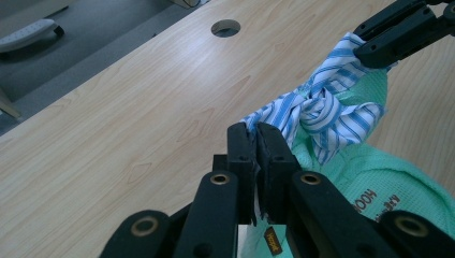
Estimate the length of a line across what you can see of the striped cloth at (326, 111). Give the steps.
Physical size ≈ 4.5 cm
Edge pixels: (303, 83), (353, 143)
Size in pixels = √((353 − 303)² + (143 − 83)²) = 78 px
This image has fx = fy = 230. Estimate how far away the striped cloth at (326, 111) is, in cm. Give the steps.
Distance = focal length × physical size ÷ size in pixels = 230 × 4.5 ÷ 78 = 13.3 cm
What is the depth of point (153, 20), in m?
1.43
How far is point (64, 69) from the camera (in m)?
1.25
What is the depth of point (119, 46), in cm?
131.2
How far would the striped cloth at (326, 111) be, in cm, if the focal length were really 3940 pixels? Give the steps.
Distance = focal length × physical size ÷ size in pixels = 3940 × 4.5 ÷ 78 = 227.3 cm
